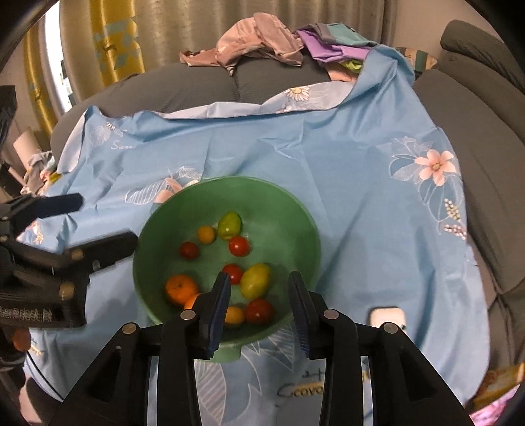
Across the image, toward the blue cloth near [385, 203], which way does the yellow-green fruit near [254, 286] need to go? Left or right?
Answer:
right
Tell me whether the green bowl near [279, 228] is left or right of the blue cloth near [385, 203] in the image.
Answer:
left
Is the yellow-green fruit near [254, 286] supposed to come closer to the camera or go farther from the camera to get to the blue cloth near [385, 203]?
Answer:
farther
Suppose the fingers open to 5.7 cm. Is the yellow-green fruit near [254, 286] narrow enough to slip between them?
Answer:
Yes
Direction in the image for moving the blue cloth near [385, 203] to the yellow-green fruit near [254, 286]? Answer up or down.
Answer:
down
